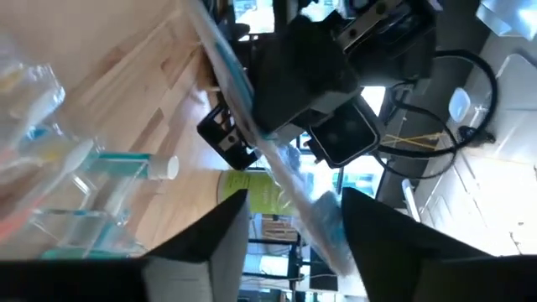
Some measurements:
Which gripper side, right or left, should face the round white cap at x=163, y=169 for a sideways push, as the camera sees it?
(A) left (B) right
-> (A) left
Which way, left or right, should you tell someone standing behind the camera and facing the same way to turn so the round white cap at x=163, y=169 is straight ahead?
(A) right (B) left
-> (B) left
